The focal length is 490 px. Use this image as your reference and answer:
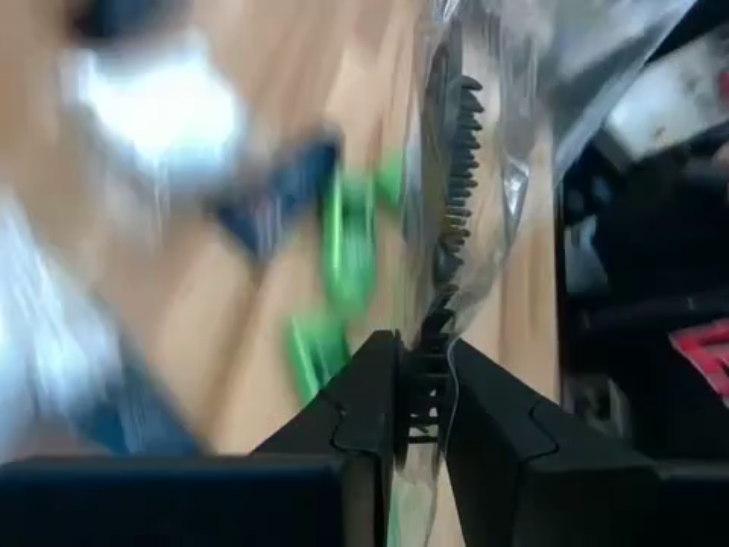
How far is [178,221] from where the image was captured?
0.27 metres

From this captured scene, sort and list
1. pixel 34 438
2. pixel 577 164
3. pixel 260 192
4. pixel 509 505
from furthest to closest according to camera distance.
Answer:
1. pixel 577 164
2. pixel 260 192
3. pixel 34 438
4. pixel 509 505

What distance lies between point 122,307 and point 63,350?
0.03 metres

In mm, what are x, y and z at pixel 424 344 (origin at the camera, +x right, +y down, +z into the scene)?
(10, 12, 85)

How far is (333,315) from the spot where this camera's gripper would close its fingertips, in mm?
188

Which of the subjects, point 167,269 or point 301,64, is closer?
point 167,269

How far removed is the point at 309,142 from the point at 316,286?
10.9cm

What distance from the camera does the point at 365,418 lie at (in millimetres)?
68

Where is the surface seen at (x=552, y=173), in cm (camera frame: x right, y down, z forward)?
(23.2, -12.3, 60.9)

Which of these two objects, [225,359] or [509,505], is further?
[225,359]

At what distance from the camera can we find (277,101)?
34.6 centimetres

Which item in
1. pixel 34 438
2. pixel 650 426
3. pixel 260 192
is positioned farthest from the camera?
pixel 650 426

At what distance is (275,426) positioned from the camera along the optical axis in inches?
10.58

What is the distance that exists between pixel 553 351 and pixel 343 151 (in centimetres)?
28.2

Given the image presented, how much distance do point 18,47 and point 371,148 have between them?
0.774ft

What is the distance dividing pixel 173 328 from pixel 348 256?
0.11 meters

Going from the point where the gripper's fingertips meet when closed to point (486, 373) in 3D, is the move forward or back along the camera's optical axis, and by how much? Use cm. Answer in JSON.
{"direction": "back", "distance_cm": 2.7}

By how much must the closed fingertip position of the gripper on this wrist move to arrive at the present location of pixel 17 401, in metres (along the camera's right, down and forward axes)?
(-0.149, 0.031, 0.085)

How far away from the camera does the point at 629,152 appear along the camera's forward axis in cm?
77.0

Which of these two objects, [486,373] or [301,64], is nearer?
[486,373]

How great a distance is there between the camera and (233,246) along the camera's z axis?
286 mm

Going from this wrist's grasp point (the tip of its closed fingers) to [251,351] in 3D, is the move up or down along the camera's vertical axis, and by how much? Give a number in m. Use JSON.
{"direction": "down", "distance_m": 0.024}

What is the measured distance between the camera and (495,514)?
6.8 cm

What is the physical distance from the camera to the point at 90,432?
209 mm

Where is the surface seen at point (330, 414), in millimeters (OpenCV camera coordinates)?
(-5, 20, 69)

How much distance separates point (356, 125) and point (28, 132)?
0.23 meters

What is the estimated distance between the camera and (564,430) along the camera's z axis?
64 mm
